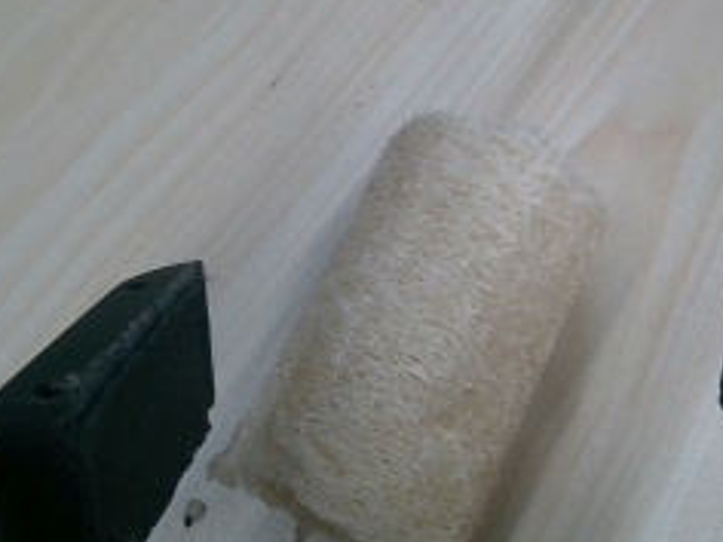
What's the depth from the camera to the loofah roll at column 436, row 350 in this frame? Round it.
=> About 11cm
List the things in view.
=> Beige rough-textured cylinder, dark gripper jaw, pale wood-grain surface, small crumb-like bit
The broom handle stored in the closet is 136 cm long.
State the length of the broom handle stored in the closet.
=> The broom handle is 136 cm long.
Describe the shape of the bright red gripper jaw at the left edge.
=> The jaw at the left is not bright red but very dark, nearly black, and it is blocky with a pointed top corner.
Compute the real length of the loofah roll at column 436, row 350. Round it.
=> About 8cm
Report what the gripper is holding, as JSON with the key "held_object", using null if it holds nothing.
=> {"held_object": null}
